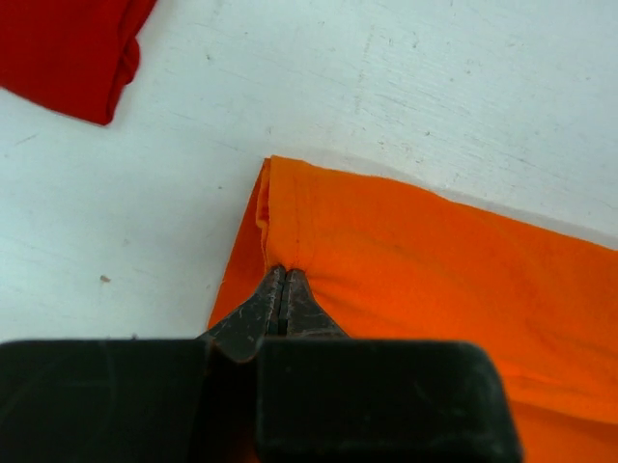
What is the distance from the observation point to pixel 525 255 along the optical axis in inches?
10.03

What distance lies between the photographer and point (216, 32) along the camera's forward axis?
0.851 ft

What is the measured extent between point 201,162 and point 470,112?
19.5 cm

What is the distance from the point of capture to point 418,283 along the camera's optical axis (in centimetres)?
23.0

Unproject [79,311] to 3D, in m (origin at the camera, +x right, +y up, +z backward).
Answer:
(-0.153, -0.052, -0.260)

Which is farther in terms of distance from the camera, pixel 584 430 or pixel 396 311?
pixel 584 430

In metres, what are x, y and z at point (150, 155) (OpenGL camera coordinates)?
(-0.104, 0.055, -0.260)

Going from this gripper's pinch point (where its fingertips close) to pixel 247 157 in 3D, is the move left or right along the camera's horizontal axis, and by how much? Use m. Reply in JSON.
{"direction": "left", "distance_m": 0.032}

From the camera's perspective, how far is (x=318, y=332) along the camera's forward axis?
8.4cm

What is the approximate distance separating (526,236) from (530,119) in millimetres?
87

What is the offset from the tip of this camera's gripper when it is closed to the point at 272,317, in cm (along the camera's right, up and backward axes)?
(-0.2, -0.4, 5.5)

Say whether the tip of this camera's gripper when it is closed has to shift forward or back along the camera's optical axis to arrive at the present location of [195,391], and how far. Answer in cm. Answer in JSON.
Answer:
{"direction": "back", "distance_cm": 11.1}

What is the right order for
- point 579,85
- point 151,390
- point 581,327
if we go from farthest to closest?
1. point 579,85
2. point 581,327
3. point 151,390

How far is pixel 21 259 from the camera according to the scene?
257mm

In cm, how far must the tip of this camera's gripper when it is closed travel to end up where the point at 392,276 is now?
9.6

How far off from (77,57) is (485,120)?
0.279 m

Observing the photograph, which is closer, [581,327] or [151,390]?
[151,390]

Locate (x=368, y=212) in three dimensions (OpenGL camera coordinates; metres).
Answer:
(0.042, 0.014, -0.239)

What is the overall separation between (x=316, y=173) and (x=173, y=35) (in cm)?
13.8

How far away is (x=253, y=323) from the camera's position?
0.090 metres

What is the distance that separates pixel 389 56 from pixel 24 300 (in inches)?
12.02

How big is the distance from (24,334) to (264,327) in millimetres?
254

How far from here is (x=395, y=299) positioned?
0.736ft

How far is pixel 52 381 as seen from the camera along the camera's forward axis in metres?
0.033

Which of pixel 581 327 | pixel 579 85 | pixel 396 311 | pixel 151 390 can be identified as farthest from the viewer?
pixel 579 85

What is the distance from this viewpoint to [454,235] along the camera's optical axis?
24.9 cm
